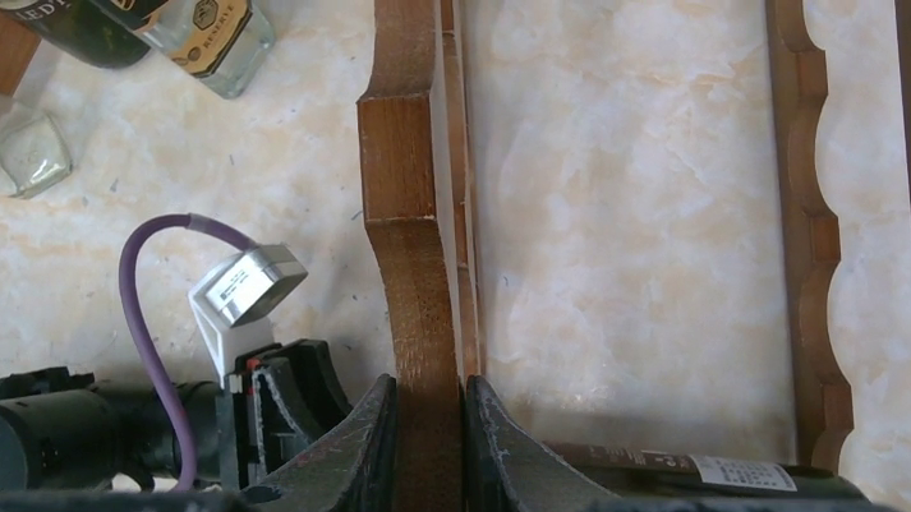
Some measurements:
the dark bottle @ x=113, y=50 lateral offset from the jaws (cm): left: 22.6
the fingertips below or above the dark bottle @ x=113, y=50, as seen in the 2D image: below
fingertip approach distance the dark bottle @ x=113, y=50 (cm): 29.7
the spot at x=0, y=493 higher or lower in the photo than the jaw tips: lower
